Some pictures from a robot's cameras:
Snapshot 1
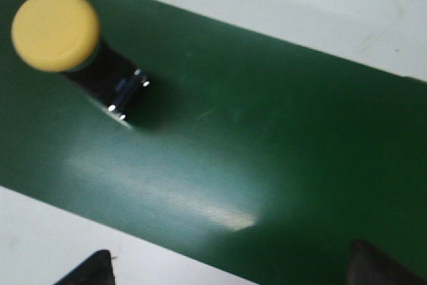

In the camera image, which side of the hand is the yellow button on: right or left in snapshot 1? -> left
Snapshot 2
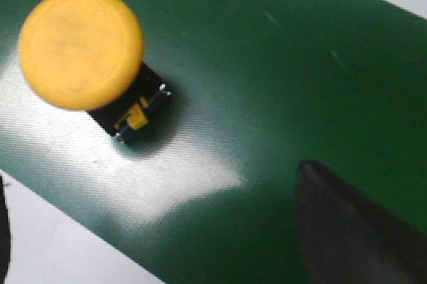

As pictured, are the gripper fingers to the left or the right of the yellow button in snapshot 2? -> right
